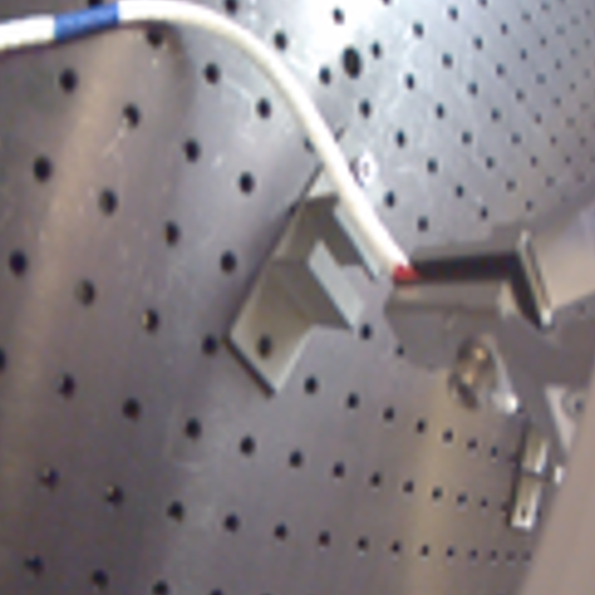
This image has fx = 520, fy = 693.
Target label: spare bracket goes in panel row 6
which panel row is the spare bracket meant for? The spare bracket goes in row 6.
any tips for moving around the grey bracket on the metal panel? Approach slowly and don't bang the jaws into its raised edges.
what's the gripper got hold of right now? end of the white cable
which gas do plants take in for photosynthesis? carbon dioxide
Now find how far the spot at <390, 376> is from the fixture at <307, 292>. Somewhere around 2.6 inches.
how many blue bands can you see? There is one blue band.
